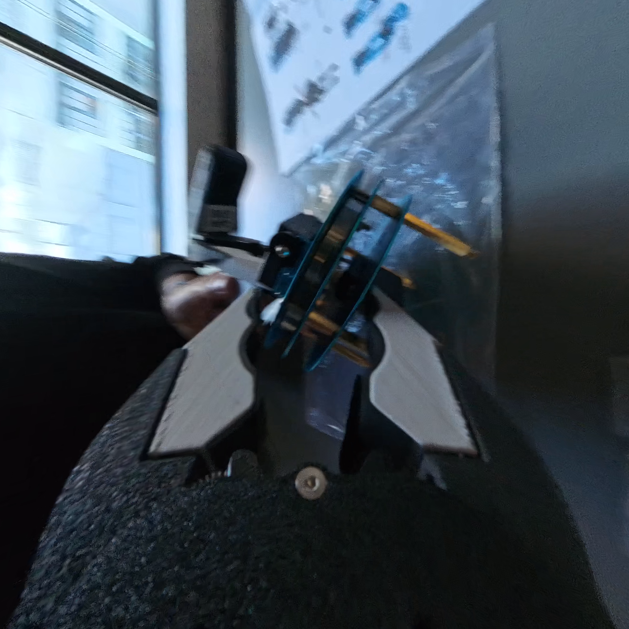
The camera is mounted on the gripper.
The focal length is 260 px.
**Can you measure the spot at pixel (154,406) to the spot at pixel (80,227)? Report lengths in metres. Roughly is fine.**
2.07

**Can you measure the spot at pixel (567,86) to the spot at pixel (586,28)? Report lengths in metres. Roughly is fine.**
0.03

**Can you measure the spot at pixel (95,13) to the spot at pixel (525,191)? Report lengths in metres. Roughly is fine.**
2.48

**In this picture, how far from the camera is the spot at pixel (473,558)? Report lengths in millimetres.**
42

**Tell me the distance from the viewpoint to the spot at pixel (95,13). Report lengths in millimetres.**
1475

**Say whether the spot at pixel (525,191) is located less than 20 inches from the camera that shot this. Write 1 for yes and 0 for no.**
1

